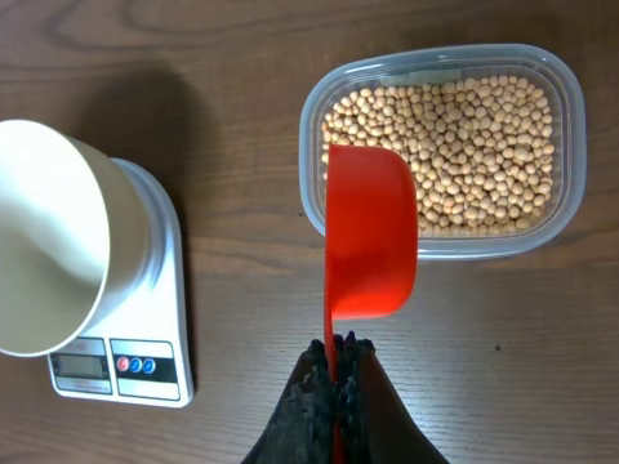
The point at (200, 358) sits 37.6 centimeters from the camera.
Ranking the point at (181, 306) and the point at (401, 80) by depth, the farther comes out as the point at (181, 306).
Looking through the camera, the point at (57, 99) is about 42.0 centimeters away.
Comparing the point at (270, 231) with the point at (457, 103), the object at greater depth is the point at (270, 231).
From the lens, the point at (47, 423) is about 43.8 centimeters away.
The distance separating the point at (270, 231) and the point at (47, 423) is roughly 32.1 centimeters.
